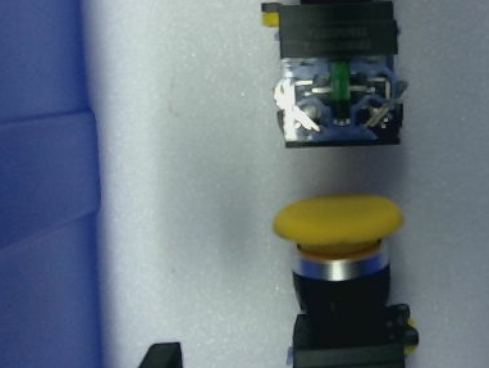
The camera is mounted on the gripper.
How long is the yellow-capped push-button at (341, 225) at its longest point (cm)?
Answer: 3.6 cm end to end.
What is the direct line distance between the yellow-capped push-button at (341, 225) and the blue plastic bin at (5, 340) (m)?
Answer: Roughly 0.090 m.
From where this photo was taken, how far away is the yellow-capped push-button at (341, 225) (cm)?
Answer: 16.7 cm.
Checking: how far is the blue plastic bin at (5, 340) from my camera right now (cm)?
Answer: Depth: 14.7 cm.
